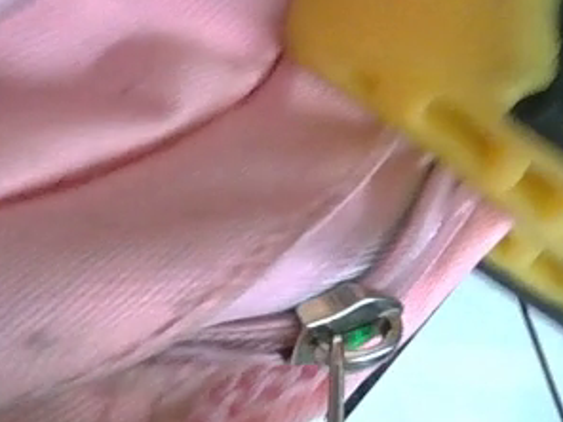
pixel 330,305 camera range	4.4 in
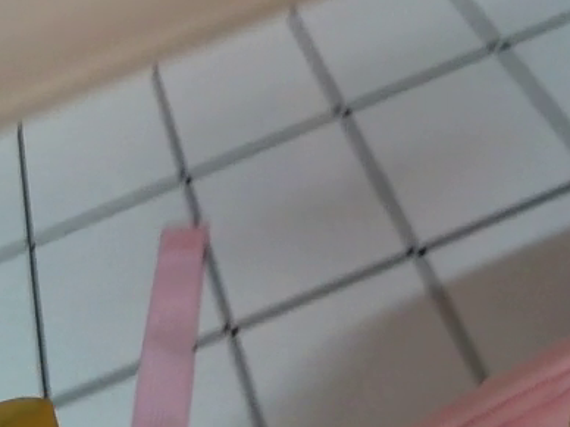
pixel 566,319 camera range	10.0 in
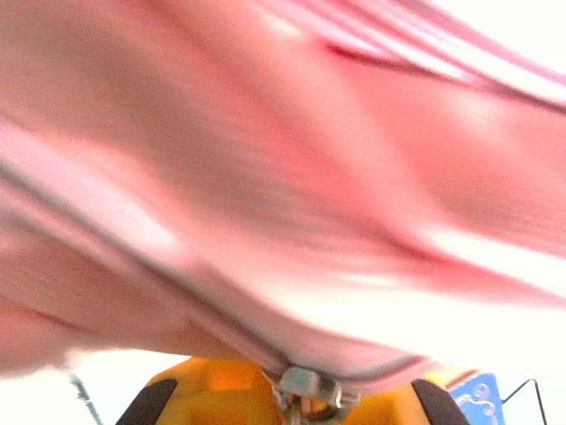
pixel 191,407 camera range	2.2 in
